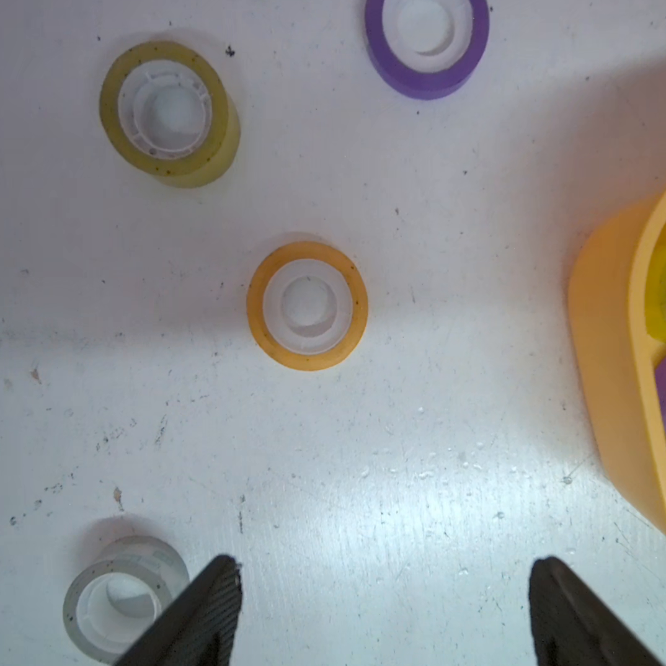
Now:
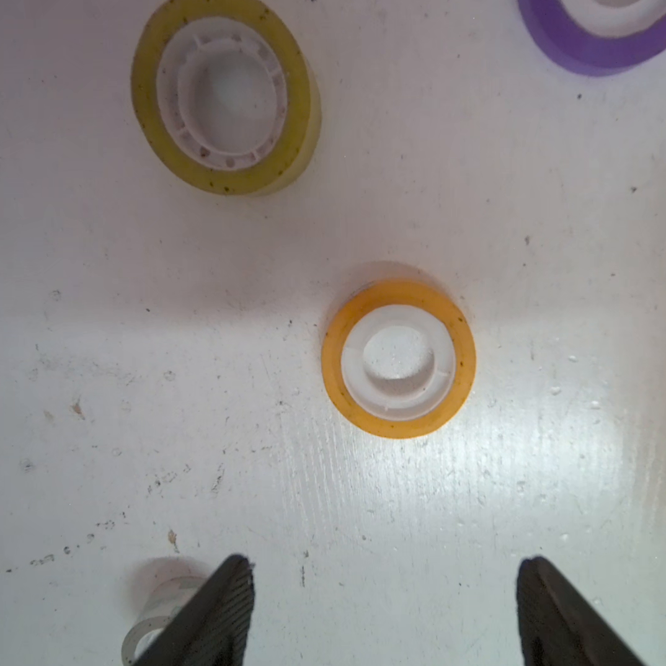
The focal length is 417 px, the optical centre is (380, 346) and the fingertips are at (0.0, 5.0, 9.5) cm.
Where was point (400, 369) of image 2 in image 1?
[309, 311]
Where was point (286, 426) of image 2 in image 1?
[221, 375]
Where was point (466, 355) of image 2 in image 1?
[359, 296]
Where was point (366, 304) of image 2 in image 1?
[279, 260]
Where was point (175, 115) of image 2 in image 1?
[131, 126]
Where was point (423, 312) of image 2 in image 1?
[324, 264]
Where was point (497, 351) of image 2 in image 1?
[386, 297]
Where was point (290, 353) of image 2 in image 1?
[222, 310]
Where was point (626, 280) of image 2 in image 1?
[471, 236]
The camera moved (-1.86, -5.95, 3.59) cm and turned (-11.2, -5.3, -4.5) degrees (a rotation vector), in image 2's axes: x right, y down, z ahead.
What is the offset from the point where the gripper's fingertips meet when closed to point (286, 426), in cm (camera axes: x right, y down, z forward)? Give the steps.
In image 1: (221, 375)
Lens distortion: small
With the camera's turn undone = (221, 375) rotated by (11.2, 5.3, 4.5) degrees = (264, 283)
Parallax in y = 283 − 426 = -143 px
Pixels from centre = 283 − 346 = -63 px
Depth = (focal length × move down − pixels from centre × move ahead) ÷ parallax = (417 × (-5.95) − (-63) × 3.59) ÷ (-143) = (-2481.15 − (-226.17)) ÷ (-143) = -2254.98 ÷ (-143) = 15.8 cm
Right of the camera ≈ -3.5 cm
Down from the camera ≈ 2.8 cm
From the fingertips = (right, down, depth) − fingertips = (-3.5, 2.8, 15.8) − (0.0, 5.0, 9.5) = (-3.5, -2.2, 6.3) cm
Between the fingers? no
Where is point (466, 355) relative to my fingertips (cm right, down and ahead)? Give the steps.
In image 1: (359, 296)
Lens distortion: small
With the camera's turn undone = (359, 296) rotated by (11.2, 5.3, 4.5) degrees = (405, 210)
Parallax in y = 210 − 355 = -145 px
Pixels from centre = 210 − 346 = -136 px
Depth = (focal length × move down − pixels from centre × move ahead) ÷ parallax = (417 × (-5.95) − (-136) × 3.59) ÷ (-145) = (-2481.15 − (-488.24)) ÷ (-145) = -1992.91 ÷ (-145) = 13.7 cm
Right of the camera = (x − centre x) × depth ÷ focal length = (466 − 380) × 13.7 ÷ 417 = 2.8 cm
Down from the camera = (y − centre y) × depth ÷ focal length = (355 − 346) × 13.7 ÷ 417 = 0.3 cm
From the fingertips = (right, down, depth) − fingertips = (2.8, 0.3, 13.7) − (0.0, 5.0, 9.5) = (2.8, -4.7, 4.2) cm
Between the fingers? no
